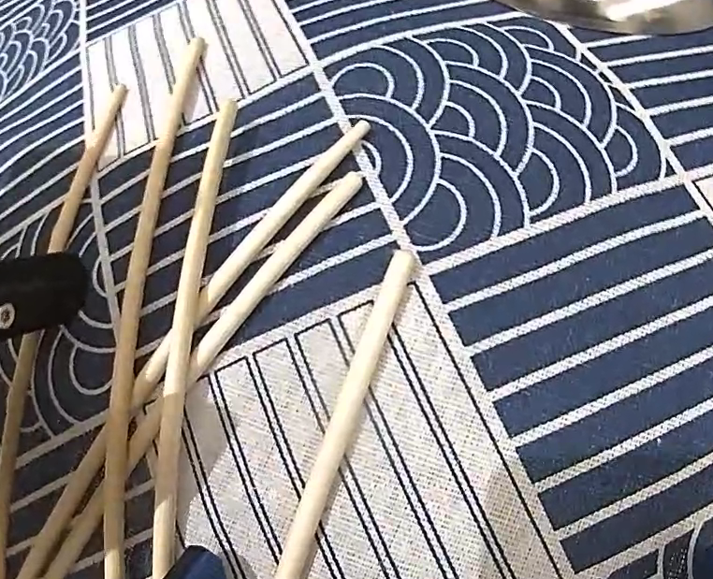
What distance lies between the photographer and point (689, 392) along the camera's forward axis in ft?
0.360

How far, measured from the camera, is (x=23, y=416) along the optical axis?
0.454ft

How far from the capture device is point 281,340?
0.432 ft

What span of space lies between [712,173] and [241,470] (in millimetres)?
140

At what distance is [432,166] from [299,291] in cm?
4.6

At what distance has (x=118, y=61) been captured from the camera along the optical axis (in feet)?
0.621

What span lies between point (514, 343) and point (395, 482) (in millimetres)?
39

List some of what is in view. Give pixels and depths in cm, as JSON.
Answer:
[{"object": "chopsticks", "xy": [192, 350], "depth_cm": 13.5}]

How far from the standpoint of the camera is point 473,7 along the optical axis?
16.8 centimetres

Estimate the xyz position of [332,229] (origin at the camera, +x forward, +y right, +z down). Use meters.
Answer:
(0.141, -0.006, -0.015)

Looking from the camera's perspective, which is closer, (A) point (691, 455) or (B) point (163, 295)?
(A) point (691, 455)

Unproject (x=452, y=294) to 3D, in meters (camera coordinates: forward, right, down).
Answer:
(0.129, 0.021, 0.001)

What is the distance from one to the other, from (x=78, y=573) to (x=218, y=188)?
0.105 metres

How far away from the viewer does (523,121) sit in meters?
0.146

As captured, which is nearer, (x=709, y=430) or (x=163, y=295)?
(x=709, y=430)

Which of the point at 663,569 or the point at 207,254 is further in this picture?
the point at 207,254

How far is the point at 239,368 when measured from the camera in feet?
0.429

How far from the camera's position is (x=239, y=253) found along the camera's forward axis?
13.9 cm
